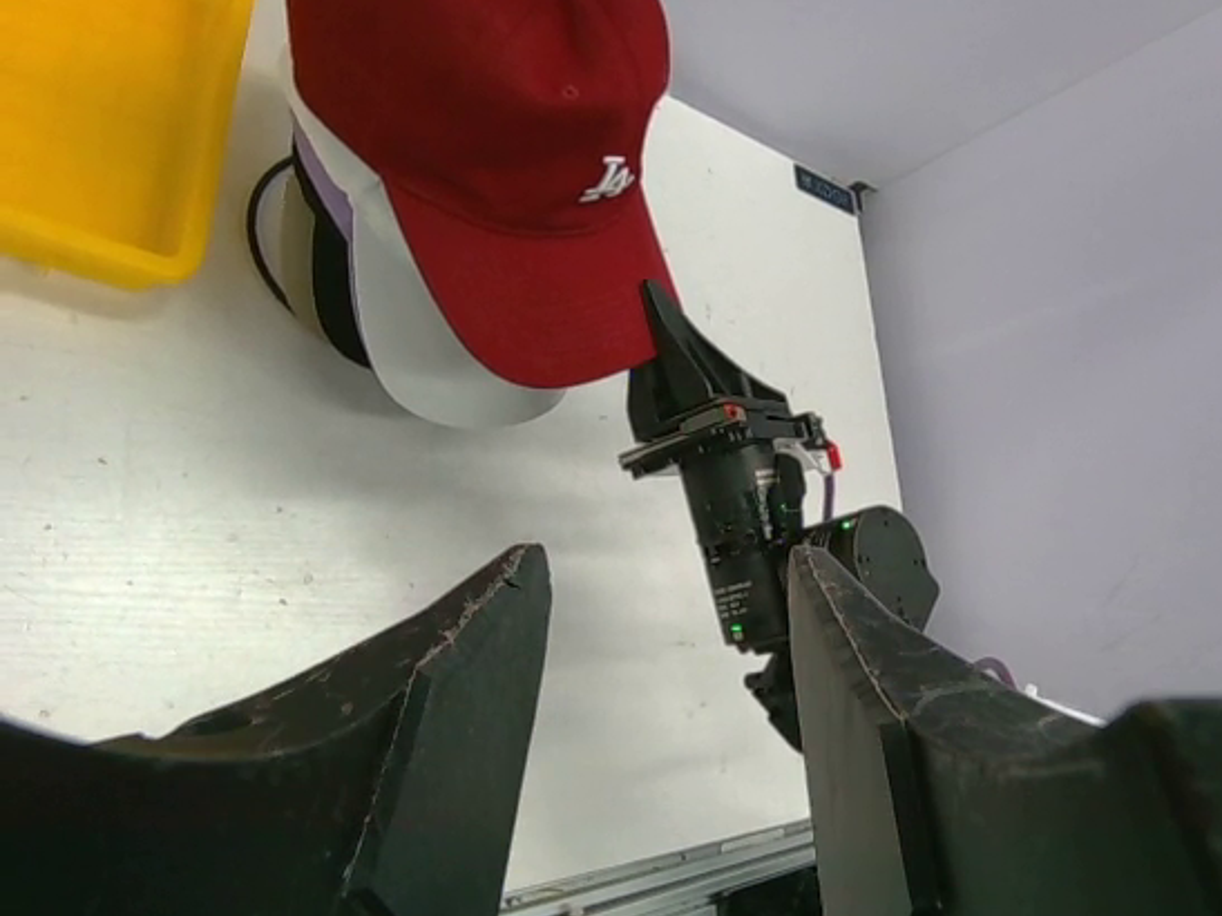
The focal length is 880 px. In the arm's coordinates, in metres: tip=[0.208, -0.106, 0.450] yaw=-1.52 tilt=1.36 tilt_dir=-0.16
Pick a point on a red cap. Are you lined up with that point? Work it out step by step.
Red cap: at (483, 56)
Going straight down, the gripper lands at: (92, 734)
Offset right in the image: about 0.028 m
Offset up in the image: about 0.262 m
Image right, in the arm's axes = (cos(yaw), sin(yaw)) = (cos(-1.52), sin(-1.52)) = (0.051, -0.999)
Image up, in the arm's axes = (-sin(yaw), cos(yaw)) = (0.999, 0.051)
Move = offset right * image right + offset up * image up = 0.028 * (0.051, -0.999) + 0.262 * (0.999, 0.051) = (0.263, -0.015) m
Target = tip + move = (0.208, -0.106) + (0.263, -0.015) = (0.471, -0.121) m
Distance to move = sqrt(0.263^2 + (-0.015)^2) = 0.263 m
Lined up (within 0.02 m)? 0.263 >= 0.02, so no
